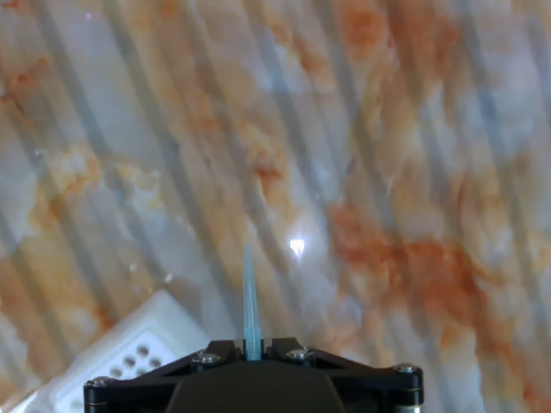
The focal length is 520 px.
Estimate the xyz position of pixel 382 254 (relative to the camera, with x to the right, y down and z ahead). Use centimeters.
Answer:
(7.3, 3.2, 35.3)

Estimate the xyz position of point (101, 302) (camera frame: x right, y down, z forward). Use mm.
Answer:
(-118, 65, 349)

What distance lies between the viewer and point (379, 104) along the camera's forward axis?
1.084ft

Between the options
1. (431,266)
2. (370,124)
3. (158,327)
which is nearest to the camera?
(158,327)

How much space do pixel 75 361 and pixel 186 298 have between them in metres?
0.089

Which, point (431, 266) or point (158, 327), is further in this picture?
point (431, 266)

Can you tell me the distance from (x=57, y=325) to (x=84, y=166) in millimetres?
113

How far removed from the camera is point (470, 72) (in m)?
0.330

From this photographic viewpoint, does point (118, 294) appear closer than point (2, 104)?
No

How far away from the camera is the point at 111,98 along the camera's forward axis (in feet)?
1.049

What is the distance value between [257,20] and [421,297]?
21.3 centimetres

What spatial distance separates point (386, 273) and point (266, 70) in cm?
15.7

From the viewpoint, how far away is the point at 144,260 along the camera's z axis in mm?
344

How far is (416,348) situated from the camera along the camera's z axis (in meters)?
0.371

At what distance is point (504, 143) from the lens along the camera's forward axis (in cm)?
34.1

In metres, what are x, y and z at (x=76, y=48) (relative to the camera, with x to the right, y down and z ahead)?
(-0.120, -0.095, 0.312)

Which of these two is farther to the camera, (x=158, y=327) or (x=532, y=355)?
(x=532, y=355)

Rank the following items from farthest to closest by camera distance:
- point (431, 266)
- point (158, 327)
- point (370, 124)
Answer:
point (431, 266), point (370, 124), point (158, 327)

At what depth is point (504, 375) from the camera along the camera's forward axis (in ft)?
1.249

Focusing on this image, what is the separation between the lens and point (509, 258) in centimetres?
35.9

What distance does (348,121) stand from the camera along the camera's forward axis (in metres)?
0.332

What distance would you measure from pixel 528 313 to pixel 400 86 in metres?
0.185

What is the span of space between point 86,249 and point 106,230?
0.75 inches
